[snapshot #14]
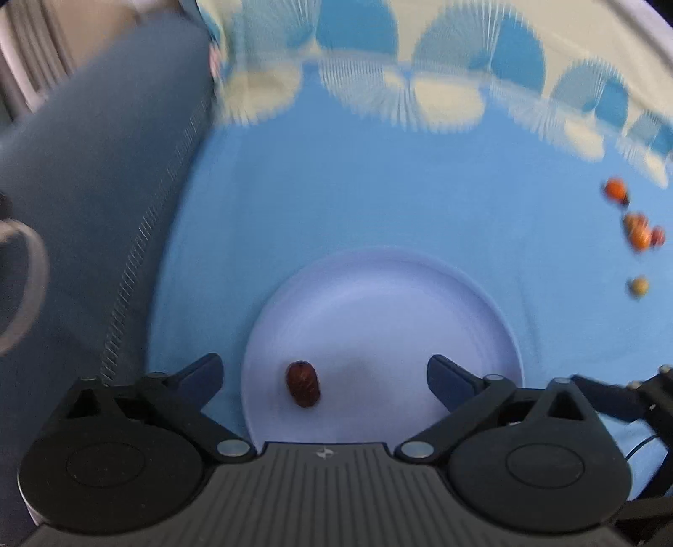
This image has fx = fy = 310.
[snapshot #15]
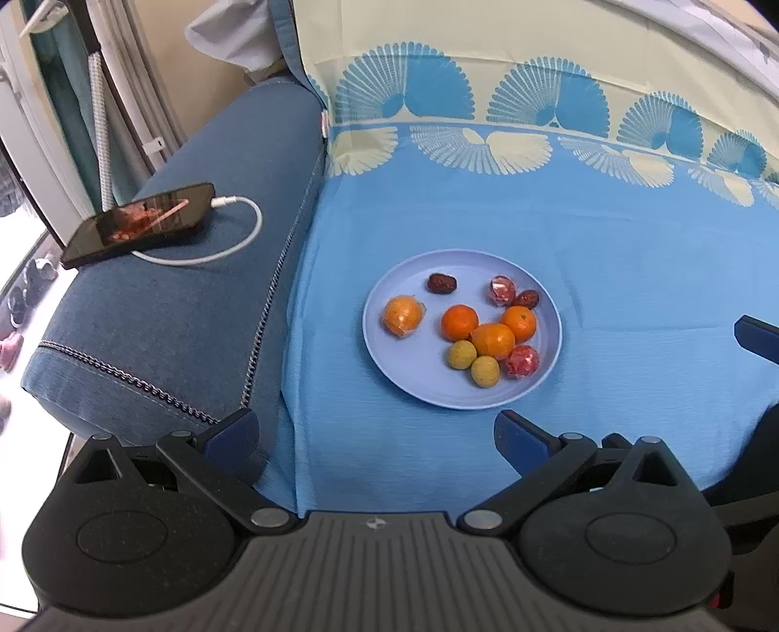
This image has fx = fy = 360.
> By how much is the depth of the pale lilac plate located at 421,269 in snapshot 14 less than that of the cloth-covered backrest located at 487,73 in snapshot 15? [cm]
29.6cm
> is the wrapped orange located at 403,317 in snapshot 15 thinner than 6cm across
Yes
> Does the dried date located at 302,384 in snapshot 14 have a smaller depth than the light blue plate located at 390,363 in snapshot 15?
Yes
